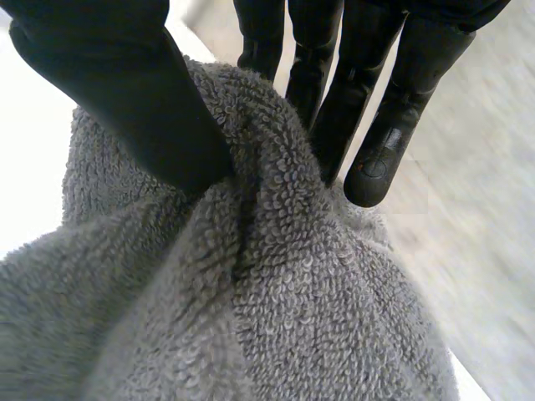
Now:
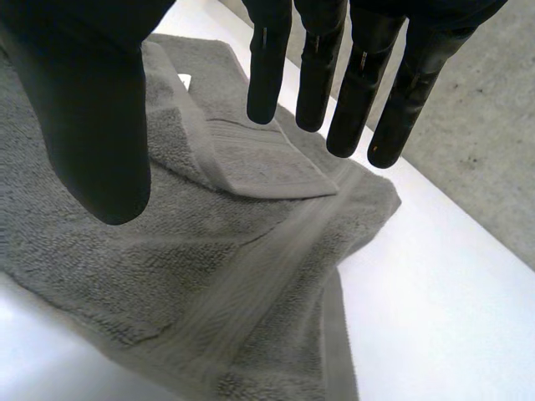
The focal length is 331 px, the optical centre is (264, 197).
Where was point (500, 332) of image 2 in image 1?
out of view
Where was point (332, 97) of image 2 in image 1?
hidden
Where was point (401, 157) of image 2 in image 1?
hidden
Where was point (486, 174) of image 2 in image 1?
[421, 251]
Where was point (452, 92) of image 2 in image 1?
[400, 168]
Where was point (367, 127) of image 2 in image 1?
hidden
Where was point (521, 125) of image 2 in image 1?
[455, 212]
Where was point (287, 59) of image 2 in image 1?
hidden
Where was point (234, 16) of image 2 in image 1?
[205, 49]
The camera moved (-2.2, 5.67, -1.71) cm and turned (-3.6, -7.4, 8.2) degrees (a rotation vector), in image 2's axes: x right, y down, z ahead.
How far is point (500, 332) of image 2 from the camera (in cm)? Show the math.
Match in image 1: out of view, so can't triangulate
Depth ≈ 36.1 cm
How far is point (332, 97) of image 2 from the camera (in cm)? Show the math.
Match in image 1: hidden, so can't triangulate
Depth ≈ 72.4 cm
